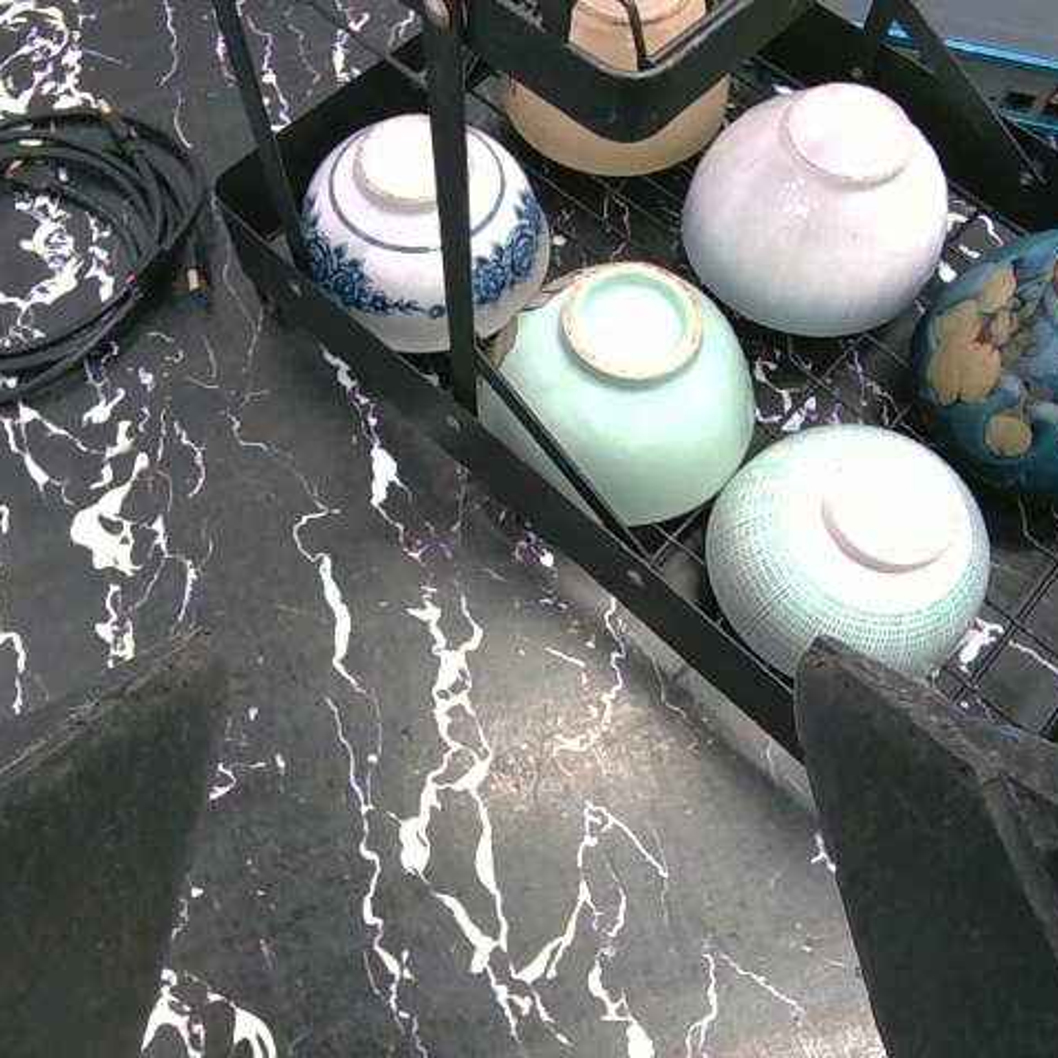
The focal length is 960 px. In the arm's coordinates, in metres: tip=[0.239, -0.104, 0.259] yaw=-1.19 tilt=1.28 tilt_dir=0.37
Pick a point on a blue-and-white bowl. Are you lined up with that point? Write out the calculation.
Blue-and-white bowl: at (843, 538)
Spot straight below the gripper: (500, 831)
Gap right in the image ≈ 0.119 m
Gap up in the image ≈ 0.090 m
Image right, in the arm's axes = (cos(yaw), sin(yaw)) = (cos(-1.19), sin(-1.19)) = (0.372, -0.928)
Image up, in the arm's axes = (-sin(yaw), cos(yaw)) = (0.928, 0.372)
Move = gap right × image right + gap up × image up = 0.119 × (0.372, -0.928) + 0.090 × (0.928, 0.372) = (0.128, -0.077) m
New position = tip + move = (0.239, -0.104) + (0.128, -0.077) = (0.367, -0.181) m
Distance to move = √(0.128² + (-0.077)²) = 0.149 m
Lined up (within 0.02 m)? 0.149 ≥ 0.02, so no
